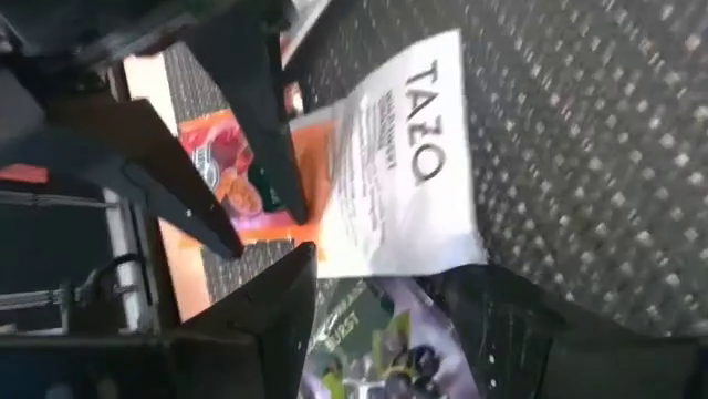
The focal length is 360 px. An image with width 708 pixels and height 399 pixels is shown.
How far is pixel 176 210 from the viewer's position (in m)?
0.13

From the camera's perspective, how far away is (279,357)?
6.6cm

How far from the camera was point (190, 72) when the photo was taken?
0.21m

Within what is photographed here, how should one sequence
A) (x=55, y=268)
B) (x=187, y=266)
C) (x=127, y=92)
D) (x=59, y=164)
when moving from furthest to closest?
(x=55, y=268) → (x=127, y=92) → (x=187, y=266) → (x=59, y=164)

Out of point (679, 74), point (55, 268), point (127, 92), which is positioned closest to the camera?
point (679, 74)

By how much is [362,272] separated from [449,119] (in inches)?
2.16

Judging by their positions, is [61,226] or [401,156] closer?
[401,156]

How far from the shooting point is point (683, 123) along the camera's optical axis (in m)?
0.07

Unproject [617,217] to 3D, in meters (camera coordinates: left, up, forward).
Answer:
(-0.059, -0.004, 0.080)

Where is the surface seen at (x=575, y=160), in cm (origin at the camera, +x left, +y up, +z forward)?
(-5.4, 1.0, 8.6)

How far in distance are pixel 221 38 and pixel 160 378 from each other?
9.6 cm

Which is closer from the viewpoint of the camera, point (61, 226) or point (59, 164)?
point (59, 164)

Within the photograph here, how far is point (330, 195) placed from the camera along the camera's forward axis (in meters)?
0.13

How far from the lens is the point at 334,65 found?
0.14 metres

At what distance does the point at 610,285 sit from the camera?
0.258ft

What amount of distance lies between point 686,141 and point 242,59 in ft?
0.37

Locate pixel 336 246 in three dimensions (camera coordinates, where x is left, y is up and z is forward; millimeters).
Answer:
(5, -16, 126)

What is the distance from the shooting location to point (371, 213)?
117 millimetres

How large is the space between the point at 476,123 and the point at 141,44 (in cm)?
10.6

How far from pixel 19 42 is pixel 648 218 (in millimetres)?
159

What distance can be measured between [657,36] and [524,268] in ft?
0.20

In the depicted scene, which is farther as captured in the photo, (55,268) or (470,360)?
(55,268)

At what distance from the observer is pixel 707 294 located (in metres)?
0.07
